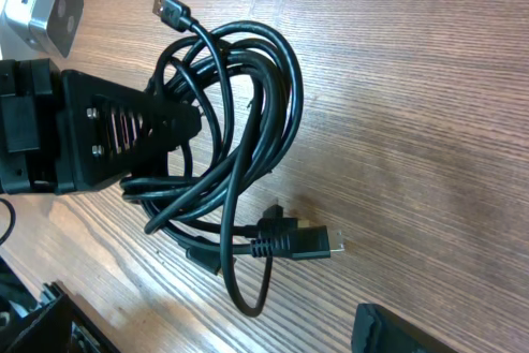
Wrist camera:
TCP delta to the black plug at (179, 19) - Left: 2 centimetres; up: 8 centimetres; forward: 15 centimetres.
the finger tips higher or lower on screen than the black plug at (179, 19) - Lower.
